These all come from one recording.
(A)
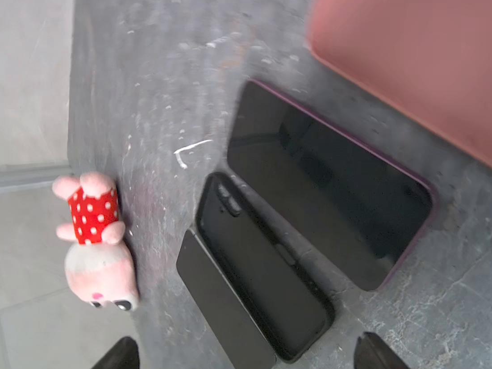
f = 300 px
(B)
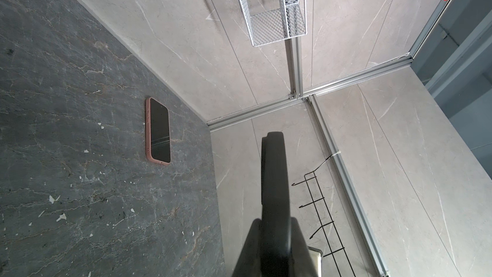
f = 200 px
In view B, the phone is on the left.
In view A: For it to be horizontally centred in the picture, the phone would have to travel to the left.
